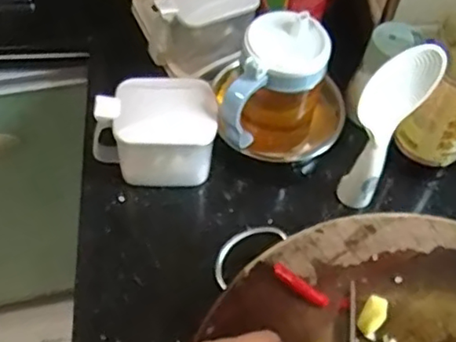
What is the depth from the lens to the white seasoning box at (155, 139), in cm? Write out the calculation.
Edges: (93, 133), (216, 132)
True size across the line of sight: about 11.6 cm
Size in the image = sqrt((216 - 93)^2 + (133 - 132)^2) = 123 px
Focal length: about 600 px
Depth = focal length * true size / size in the image = 600 * 11.6 / 123 = 56.6 cm
